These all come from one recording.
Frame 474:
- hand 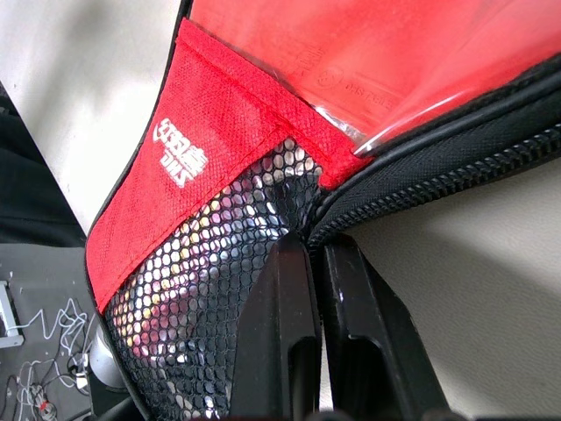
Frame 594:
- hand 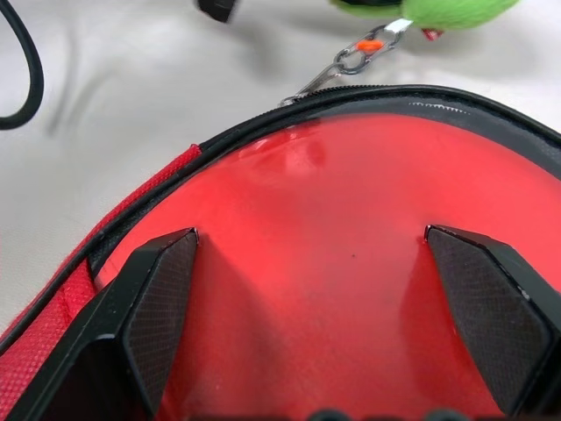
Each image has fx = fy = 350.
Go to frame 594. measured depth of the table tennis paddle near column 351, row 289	3.9 inches
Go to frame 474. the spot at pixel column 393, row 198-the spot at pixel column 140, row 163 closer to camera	the spot at pixel column 393, row 198
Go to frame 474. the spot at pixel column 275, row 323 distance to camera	2.5 inches
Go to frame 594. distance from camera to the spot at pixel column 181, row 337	3.6 inches
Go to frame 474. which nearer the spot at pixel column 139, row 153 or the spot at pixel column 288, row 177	the spot at pixel column 288, row 177
